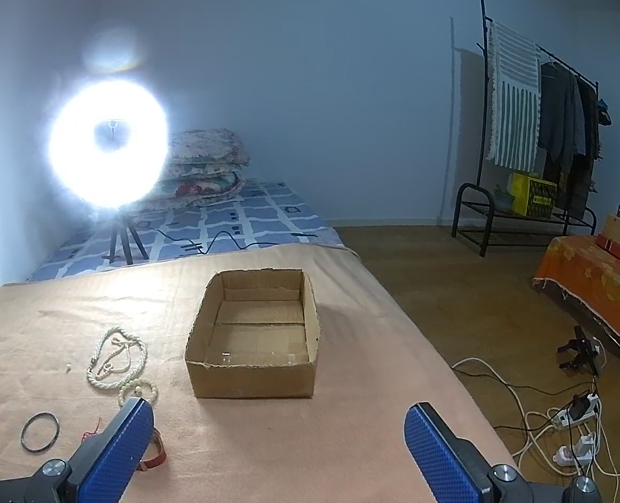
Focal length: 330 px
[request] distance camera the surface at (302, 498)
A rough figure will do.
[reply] 27 centimetres
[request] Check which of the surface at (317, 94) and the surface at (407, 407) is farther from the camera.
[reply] The surface at (317, 94)
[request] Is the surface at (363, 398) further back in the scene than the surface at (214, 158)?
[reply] No
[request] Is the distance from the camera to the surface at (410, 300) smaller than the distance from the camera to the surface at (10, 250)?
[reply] No
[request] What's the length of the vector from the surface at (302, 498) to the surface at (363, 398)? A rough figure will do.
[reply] 17 centimetres
